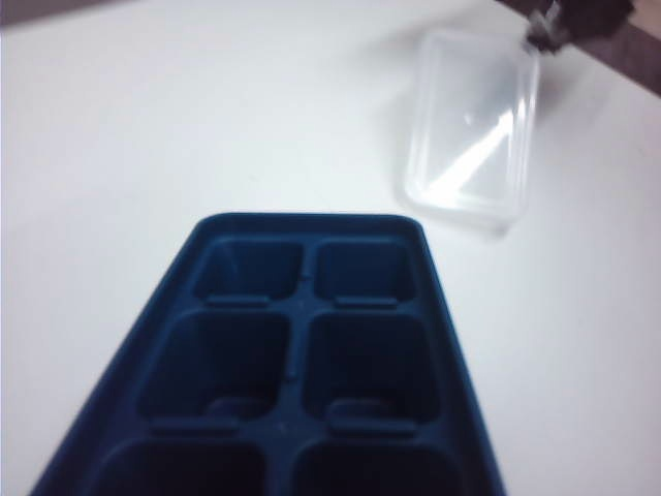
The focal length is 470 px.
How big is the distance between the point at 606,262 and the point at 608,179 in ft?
0.290

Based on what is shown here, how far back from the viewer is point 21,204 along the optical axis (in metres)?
0.185

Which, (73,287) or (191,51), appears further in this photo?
(191,51)

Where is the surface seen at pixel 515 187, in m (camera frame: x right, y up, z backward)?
(0.107, 0.037, -0.284)

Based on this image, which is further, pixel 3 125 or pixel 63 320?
pixel 3 125

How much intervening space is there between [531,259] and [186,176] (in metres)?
0.179

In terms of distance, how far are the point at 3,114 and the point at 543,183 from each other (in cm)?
29.5

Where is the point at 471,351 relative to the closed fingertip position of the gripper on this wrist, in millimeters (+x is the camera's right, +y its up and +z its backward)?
(66, -6, -106)

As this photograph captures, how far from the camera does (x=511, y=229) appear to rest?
25.9 centimetres

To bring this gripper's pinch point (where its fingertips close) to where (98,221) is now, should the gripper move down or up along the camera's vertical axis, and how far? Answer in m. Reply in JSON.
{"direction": "up", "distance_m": 0.049}

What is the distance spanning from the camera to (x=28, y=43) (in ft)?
0.807

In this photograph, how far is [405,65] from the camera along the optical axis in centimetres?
34.3

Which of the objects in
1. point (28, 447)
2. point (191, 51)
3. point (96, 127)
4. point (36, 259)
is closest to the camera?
point (28, 447)

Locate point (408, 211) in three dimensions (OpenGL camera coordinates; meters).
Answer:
(0.036, 0.020, -0.243)

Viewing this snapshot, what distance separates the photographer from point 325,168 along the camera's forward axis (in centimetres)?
24.6

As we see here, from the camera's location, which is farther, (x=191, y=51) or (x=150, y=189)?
(x=191, y=51)

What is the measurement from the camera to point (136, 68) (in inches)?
10.16

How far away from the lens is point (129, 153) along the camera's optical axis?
0.217 metres

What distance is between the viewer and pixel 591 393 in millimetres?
205

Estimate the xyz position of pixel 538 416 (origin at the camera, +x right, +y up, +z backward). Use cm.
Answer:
(8.0, -6.7, -19.0)

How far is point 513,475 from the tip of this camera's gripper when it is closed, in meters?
0.115

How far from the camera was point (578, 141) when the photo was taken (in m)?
0.347

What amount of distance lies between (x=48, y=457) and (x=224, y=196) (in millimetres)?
120

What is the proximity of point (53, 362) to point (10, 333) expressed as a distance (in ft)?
0.057

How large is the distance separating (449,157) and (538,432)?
0.159 m

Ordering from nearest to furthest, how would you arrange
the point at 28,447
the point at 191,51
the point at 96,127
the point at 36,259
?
1. the point at 28,447
2. the point at 36,259
3. the point at 96,127
4. the point at 191,51

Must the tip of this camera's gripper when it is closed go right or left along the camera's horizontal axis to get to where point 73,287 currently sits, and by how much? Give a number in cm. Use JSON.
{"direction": "left", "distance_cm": 8.5}
